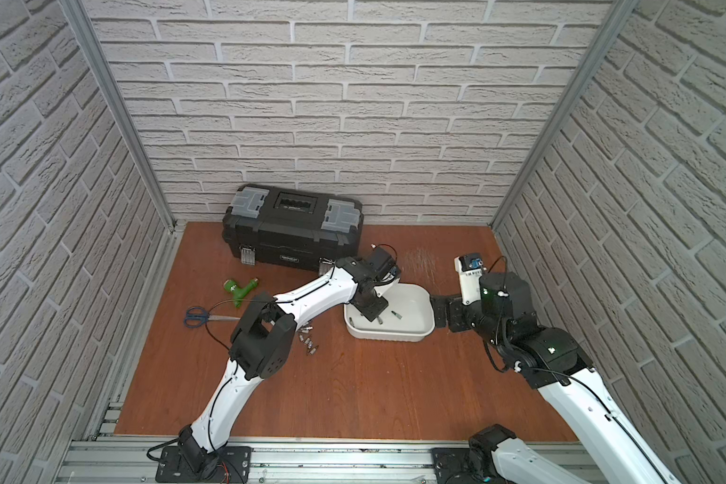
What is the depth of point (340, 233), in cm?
95.5
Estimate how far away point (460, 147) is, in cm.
103.5
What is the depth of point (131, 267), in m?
1.021
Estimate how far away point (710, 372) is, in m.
0.580
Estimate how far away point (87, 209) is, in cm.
81.1
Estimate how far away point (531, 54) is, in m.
0.829
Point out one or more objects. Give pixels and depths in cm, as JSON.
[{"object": "white plastic storage box", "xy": [409, 316], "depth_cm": 98.4}, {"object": "black plastic toolbox", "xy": [265, 226], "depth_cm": 98.2}, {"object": "blue handled scissors", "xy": [195, 316], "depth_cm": 98.7}, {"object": "aluminium front rail", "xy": [305, 478], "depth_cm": 74.1}]
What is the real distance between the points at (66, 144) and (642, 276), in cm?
124.3
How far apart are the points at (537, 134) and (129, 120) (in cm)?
116.2
